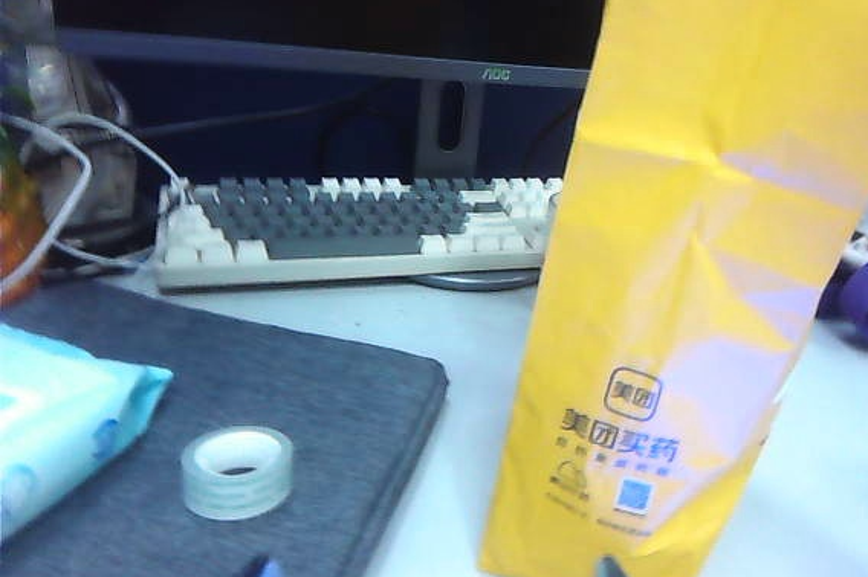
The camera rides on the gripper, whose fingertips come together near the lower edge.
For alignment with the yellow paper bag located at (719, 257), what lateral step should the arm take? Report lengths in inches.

3.2 inches right

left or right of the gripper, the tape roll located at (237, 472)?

left

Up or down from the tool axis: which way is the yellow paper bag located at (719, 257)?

down

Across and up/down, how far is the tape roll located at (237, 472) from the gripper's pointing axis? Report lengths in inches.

4.4 inches left, 5.8 inches down

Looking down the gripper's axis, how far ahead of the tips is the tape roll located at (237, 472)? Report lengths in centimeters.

~17.1 centimeters

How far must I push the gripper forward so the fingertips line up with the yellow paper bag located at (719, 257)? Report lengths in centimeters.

~14.8 centimeters

